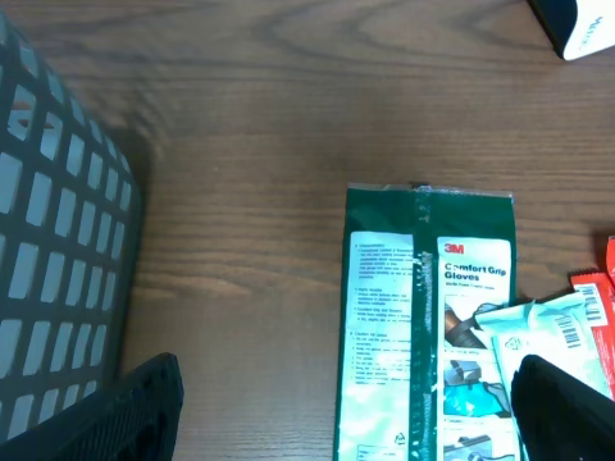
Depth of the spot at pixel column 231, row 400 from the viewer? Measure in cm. 32.2
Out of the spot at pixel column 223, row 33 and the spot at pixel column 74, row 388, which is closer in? spot at pixel column 74, row 388
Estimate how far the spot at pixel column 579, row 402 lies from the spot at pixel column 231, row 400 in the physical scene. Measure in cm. 29.4
